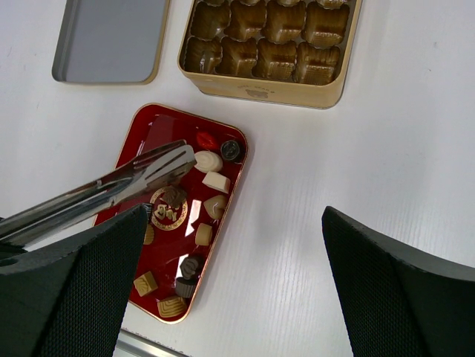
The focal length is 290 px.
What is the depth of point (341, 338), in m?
0.292
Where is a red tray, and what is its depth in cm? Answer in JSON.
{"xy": [157, 126], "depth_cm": 38.7}
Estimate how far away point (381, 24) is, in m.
0.319
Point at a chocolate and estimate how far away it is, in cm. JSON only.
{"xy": [185, 286], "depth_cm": 32.8}
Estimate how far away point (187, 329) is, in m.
0.342
